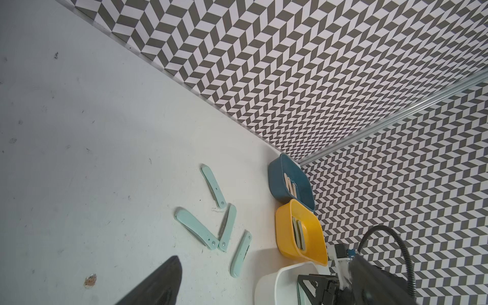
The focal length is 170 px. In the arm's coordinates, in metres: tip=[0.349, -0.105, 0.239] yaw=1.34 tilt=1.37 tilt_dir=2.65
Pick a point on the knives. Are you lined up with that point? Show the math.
Knives: pixel (196, 228)
Going straight down, the gripper lands at: (106, 303)
Gap right in the image ≈ 0.084 m
Gap up in the image ≈ 0.109 m
Image right, in the arm's axes = (cos(yaw), sin(yaw)) = (cos(1.34), sin(1.34)) = (0.229, 0.973)
Image up, in the arm's axes = (-sin(yaw), cos(yaw)) = (-0.973, 0.229)
Move = gap right × image right + gap up × image up = 0.084 × (0.229, 0.973) + 0.109 × (-0.973, 0.229) = (-0.087, 0.107) m
New position = tip + move = (0.349, -0.105) + (-0.087, 0.107) = (0.262, 0.002) m
Length of the move = √((-0.087)² + 0.107²) = 0.138 m
Lined up (within 0.02 m)? 0.138 ≥ 0.02, so no
